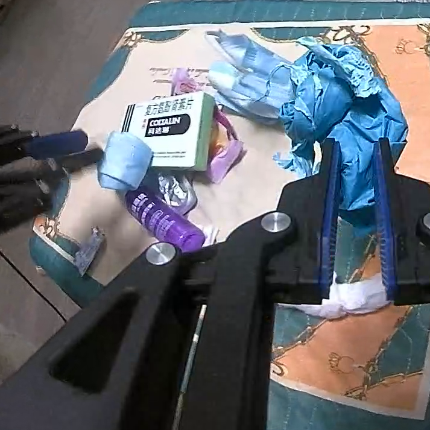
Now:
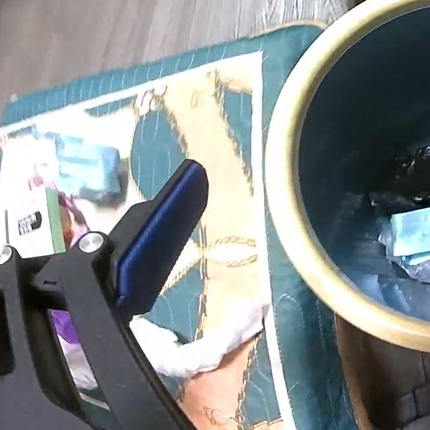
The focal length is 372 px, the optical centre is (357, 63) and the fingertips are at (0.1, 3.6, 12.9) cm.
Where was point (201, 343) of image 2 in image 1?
[365, 285]
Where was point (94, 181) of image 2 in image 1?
[278, 99]
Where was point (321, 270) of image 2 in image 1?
out of view
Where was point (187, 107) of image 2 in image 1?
[392, 51]
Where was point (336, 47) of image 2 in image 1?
out of view
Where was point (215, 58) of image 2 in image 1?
[427, 14]
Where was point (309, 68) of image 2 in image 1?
out of view
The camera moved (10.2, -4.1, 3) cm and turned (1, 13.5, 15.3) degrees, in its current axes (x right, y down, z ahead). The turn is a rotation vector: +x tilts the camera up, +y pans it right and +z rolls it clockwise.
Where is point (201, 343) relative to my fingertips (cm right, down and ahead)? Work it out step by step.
In image 1: (365, 285)
Lens distortion: too large to triangulate
Depth ≈ 17.8 cm
Right of the camera ≈ -10.4 cm
Down from the camera ≈ 18.6 cm
From the fingertips = (right, down, depth) - fingertips = (-10.4, 18.6, 17.8) - (0.1, 3.6, 12.9) = (-10.5, 15.0, 4.9) cm
Is that point where the fingertips would close? no
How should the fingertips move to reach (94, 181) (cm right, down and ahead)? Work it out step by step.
In image 1: (278, 99)
Lens distortion: too large to triangulate
Depth ≈ 24.8 cm
Right of the camera ≈ -22.5 cm
Down from the camera ≈ 10.2 cm
From the fingertips = (right, down, depth) - fingertips = (-22.5, 10.2, 24.8) - (0.1, 3.6, 12.9) = (-22.6, 6.6, 11.9) cm
Is that point where the fingertips would close? no
